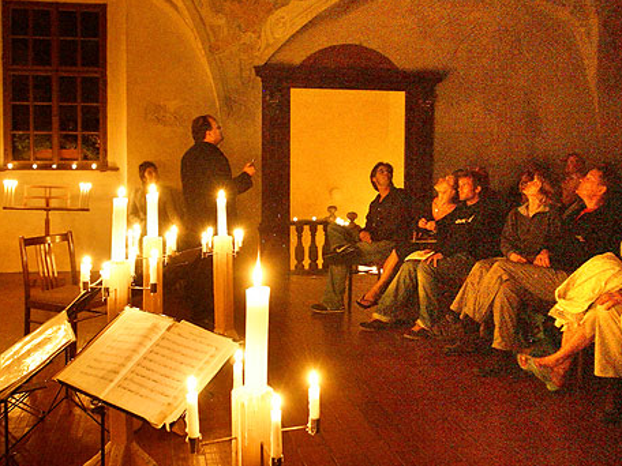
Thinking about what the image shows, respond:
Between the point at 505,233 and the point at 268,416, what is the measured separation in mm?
4159

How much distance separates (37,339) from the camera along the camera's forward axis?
295 centimetres

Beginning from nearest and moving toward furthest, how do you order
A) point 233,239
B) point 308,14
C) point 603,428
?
point 233,239 < point 603,428 < point 308,14

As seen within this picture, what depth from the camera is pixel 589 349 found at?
15.7 feet

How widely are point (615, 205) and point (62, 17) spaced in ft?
23.8

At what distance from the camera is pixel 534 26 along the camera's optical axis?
904 cm

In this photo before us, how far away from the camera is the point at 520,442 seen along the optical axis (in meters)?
4.07

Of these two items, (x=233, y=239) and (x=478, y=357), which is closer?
(x=233, y=239)

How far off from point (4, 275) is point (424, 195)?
218 inches

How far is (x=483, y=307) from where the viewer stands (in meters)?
5.42

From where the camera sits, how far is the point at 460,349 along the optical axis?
18.7ft

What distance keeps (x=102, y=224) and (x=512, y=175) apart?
5.42 m

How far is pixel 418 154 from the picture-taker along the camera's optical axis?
900 cm

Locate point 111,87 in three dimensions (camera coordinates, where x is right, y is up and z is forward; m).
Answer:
(-2.71, 1.97, 9.45)

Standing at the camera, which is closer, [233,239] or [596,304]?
[233,239]

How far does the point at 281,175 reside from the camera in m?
8.75

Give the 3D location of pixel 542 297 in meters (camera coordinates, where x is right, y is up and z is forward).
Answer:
(1.63, -0.45, 5.14)

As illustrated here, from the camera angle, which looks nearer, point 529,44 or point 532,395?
point 532,395

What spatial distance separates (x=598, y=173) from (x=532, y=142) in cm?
376

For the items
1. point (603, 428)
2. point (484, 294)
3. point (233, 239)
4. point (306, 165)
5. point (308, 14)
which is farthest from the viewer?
point (306, 165)

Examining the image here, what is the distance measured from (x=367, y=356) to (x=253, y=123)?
396 cm

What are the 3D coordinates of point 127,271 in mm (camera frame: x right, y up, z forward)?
(-791, -167, 3048)

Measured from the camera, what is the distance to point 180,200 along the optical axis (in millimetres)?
8904
